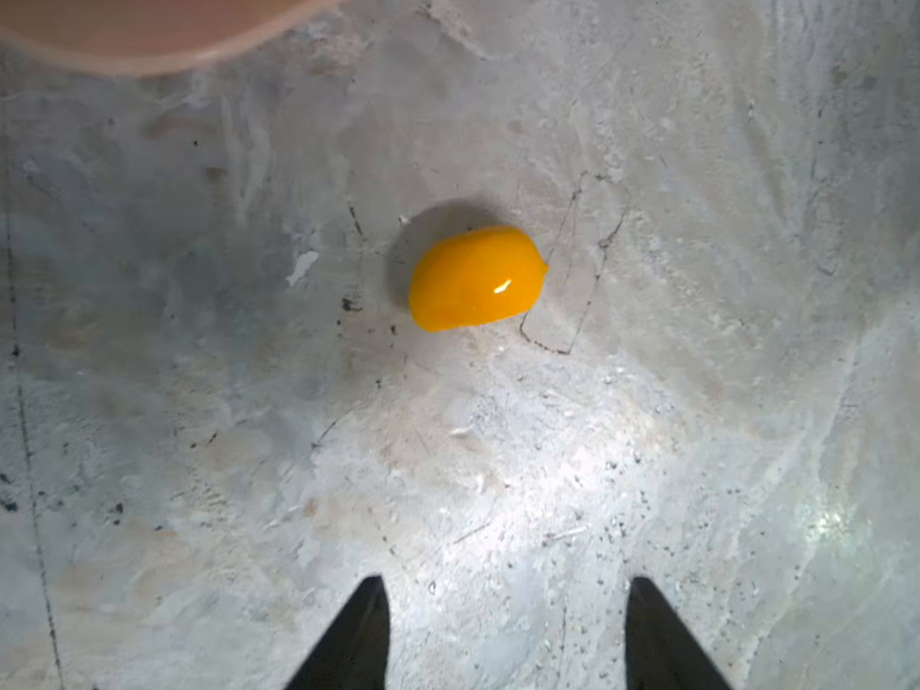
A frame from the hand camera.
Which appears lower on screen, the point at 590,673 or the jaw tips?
the point at 590,673
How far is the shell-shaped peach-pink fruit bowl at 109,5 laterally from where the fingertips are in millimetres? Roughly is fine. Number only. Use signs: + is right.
-71
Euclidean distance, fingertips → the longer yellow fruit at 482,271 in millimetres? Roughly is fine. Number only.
78
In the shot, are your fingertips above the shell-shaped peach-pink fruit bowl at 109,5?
no
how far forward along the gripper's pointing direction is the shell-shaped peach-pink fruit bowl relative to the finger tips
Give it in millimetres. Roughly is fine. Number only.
46
